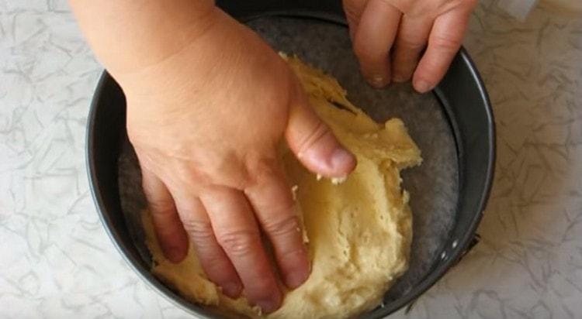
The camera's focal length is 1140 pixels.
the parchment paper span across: 8 inches.
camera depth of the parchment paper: 29 inches.
